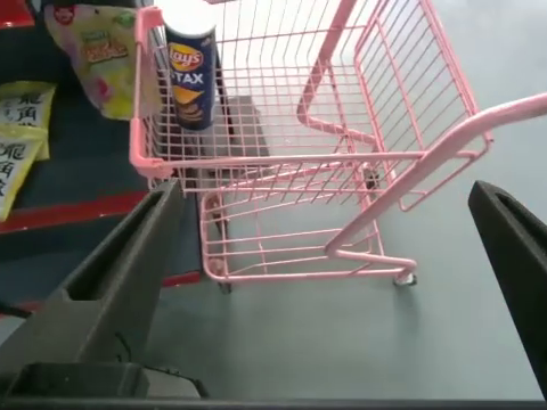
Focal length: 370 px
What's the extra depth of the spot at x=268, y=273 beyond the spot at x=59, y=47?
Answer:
38.6 cm.
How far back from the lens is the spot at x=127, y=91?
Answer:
73.4 cm.
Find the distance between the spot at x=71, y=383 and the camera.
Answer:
6.2 cm.
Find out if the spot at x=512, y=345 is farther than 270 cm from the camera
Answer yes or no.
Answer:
No.
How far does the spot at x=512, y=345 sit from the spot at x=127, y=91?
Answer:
121.9 cm.
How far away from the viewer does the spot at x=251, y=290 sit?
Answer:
114.4 cm.
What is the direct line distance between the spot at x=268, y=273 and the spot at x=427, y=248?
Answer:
52.3 cm.
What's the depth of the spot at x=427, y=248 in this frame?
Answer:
118.9 cm.
